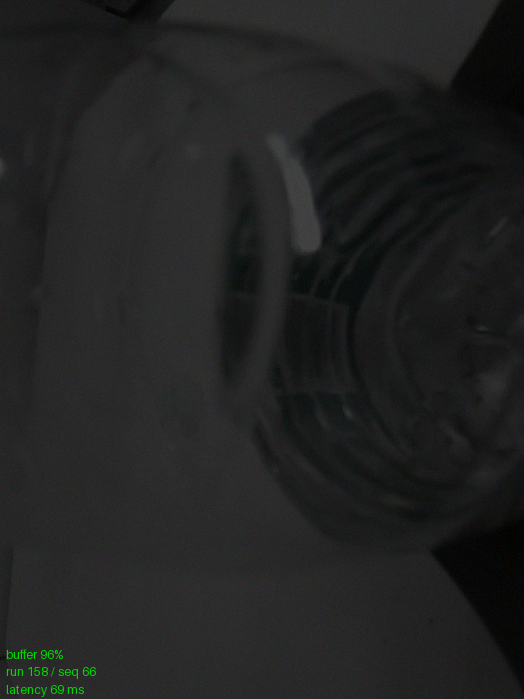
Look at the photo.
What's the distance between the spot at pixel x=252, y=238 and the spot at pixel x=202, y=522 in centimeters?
14.8 cm
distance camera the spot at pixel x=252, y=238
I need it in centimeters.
26.9 cm
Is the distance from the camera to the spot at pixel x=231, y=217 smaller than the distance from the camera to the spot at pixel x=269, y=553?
no
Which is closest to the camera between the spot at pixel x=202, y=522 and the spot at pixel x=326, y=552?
the spot at pixel x=326, y=552
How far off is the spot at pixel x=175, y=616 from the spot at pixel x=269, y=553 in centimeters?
9.4 cm
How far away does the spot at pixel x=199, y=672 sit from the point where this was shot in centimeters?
26.6 cm
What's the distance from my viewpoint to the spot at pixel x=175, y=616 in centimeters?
29.1 cm
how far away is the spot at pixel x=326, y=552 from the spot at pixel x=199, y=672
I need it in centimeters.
11.6 cm
